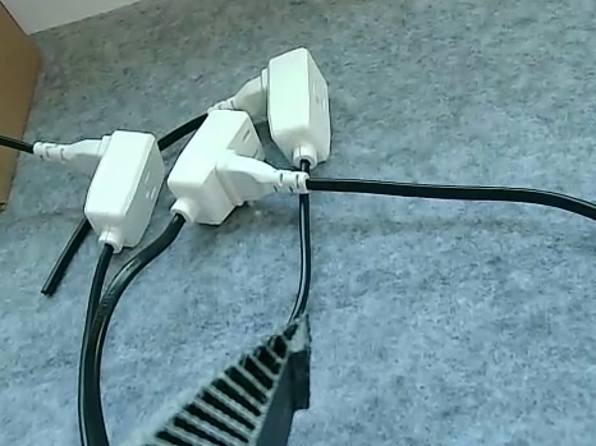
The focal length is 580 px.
> Tell me the distance from the viewpoint to pixel (274, 33).
Options: 34.5 cm | 65.3 cm
34.5 cm
> Pixel (466, 165) or pixel (541, 426): which one is nearer the camera?
Options: pixel (466, 165) | pixel (541, 426)
pixel (541, 426)
> From the camera's viewpoint, is pixel (28, 217) closer in than pixel (280, 251)?
Options: No | Yes
No
> pixel (111, 265) further from lens than pixel (531, 225)
Options: No | Yes
Yes
